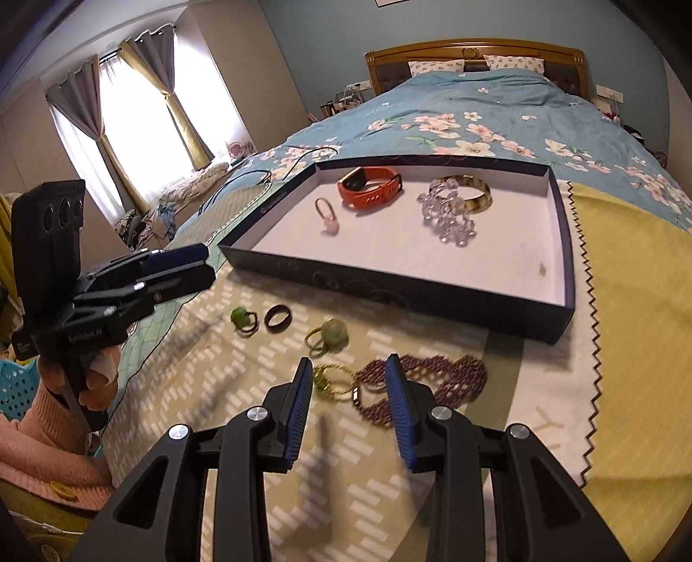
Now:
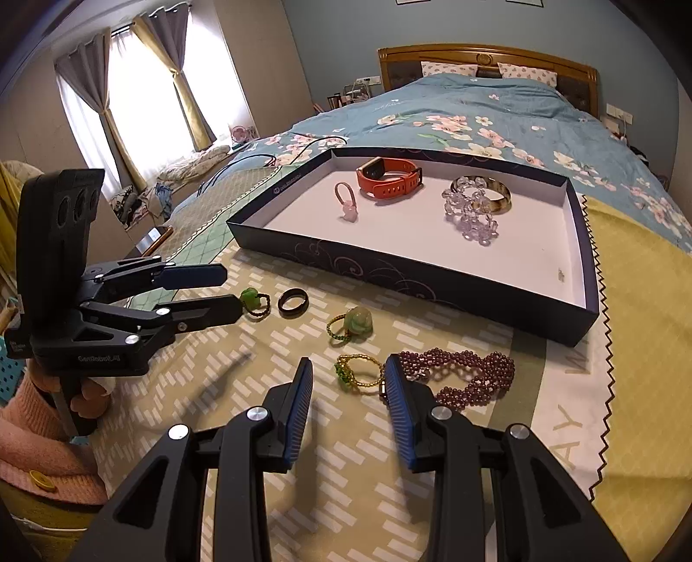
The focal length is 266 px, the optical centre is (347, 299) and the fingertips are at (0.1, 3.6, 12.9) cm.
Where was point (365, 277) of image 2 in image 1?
[342, 289]
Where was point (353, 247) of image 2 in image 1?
[326, 263]
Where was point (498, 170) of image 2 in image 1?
[478, 167]
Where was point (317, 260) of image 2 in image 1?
[298, 276]
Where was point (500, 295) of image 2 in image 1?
[473, 298]
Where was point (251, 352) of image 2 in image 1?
[241, 366]
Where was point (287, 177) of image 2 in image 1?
[274, 195]
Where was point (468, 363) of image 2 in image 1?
[438, 368]
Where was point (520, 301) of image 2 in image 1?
[494, 303]
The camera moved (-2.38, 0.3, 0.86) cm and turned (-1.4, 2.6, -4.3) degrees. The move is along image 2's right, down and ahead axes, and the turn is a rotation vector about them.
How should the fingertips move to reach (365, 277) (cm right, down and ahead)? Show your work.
In image 1: (342, 289)
Lens distortion: small
Corrected for the turn = (342, 289) rotated by (1.4, -2.6, 4.3) degrees = (331, 282)
Disparity in x = 331 − 365 = -34 px
Pixels from centre = 331 − 347 = -16 px
Depth = (focal length × move right − pixels from centre × move ahead) / disparity = (266 × (-2.38) − (-16) × 0.86) / (-34) = (-633.08 − (-13.76)) / (-34) = -619.32 / (-34) = 18.2 cm
Right of the camera = (x − centre x) × depth / focal length = (365 − 347) × 18.2 / 266 = 1.2 cm
Down from the camera = (y − centre y) × depth / focal length = (277 − 299) × 18.2 / 266 = -1.5 cm
Offset = (right, down, depth) − fingertips = (1.2, -1.5, 18.2) − (0.1, 3.6, 12.9) = (1.1, -5.1, 5.3) cm
Is that point where the fingertips would close? no
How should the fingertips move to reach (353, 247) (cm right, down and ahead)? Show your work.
In image 1: (326, 263)
Lens distortion: small
Corrected for the turn = (326, 263) rotated by (1.4, -2.6, 4.3) degrees = (317, 254)
Disparity in x = 317 − 353 = -36 px
Pixels from centre = 317 − 347 = -30 px
Depth = (focal length × move right − pixels from centre × move ahead) / disparity = (266 × (-2.38) − (-30) × 0.86) / (-36) = (-633.08 − (-25.8)) / (-36) = -607.28 / (-36) = 16.9 cm
Right of the camera = (x − centre x) × depth / focal length = (353 − 347) × 16.9 / 266 = 0.4 cm
Down from the camera = (y − centre y) × depth / focal length = (247 − 299) × 16.9 / 266 = -3.3 cm
Offset = (right, down, depth) − fingertips = (0.4, -3.3, 16.9) − (0.1, 3.6, 12.9) = (0.3, -6.9, 4.0) cm
Is that point where the fingertips would close? no
